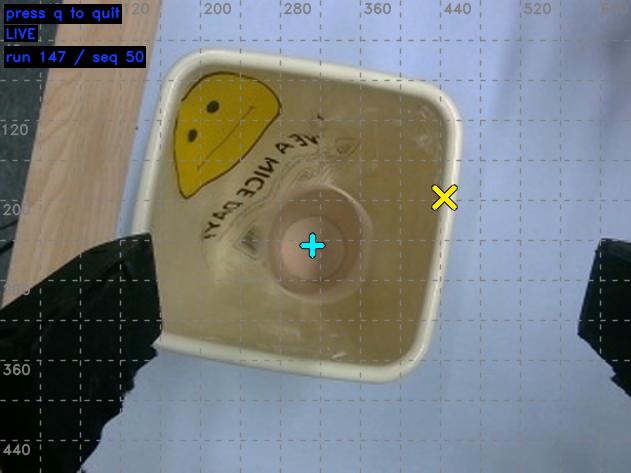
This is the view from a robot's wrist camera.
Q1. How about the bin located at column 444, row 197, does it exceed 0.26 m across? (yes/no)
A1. no

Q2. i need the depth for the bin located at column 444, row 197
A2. around 0.218 m

